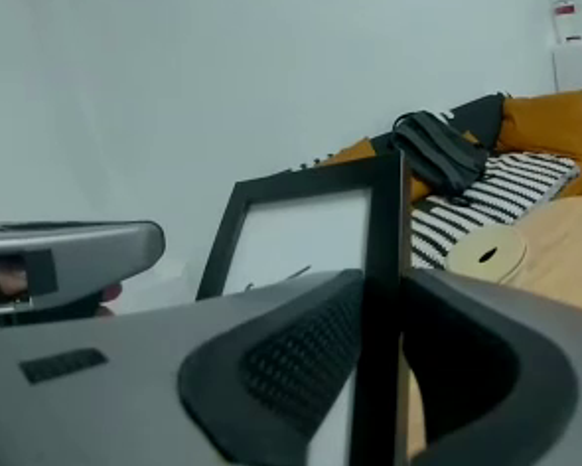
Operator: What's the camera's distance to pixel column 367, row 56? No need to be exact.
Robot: Close to 116 centimetres.
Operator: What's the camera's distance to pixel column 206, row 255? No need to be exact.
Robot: Close to 145 centimetres.
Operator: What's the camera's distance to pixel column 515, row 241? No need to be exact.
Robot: Close to 60 centimetres.
